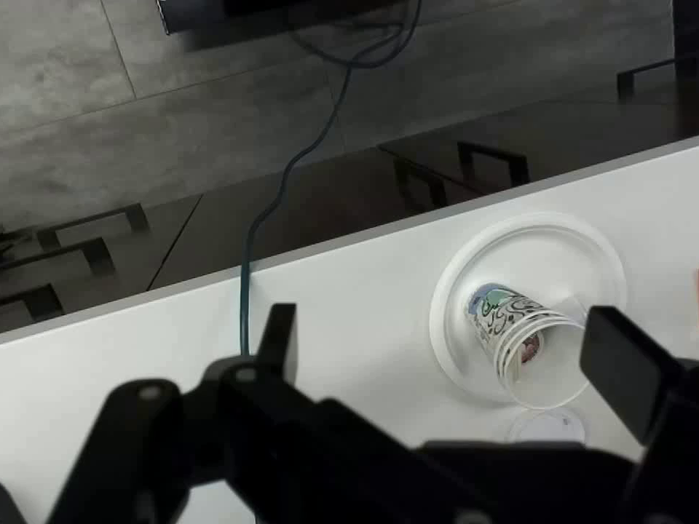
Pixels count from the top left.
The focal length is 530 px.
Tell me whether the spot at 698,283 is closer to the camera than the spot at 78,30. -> yep
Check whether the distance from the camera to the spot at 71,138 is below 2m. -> yep
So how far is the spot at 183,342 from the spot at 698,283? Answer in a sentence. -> It comes to 0.59m.
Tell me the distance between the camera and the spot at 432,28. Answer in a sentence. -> The depth is 1.38m.
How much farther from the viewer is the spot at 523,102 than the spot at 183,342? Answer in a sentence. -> The spot at 523,102 sits 0.91m further back.
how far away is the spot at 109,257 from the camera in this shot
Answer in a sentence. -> I'd estimate 0.85m.
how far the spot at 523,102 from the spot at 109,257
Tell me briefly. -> Straight line: 1.13m.
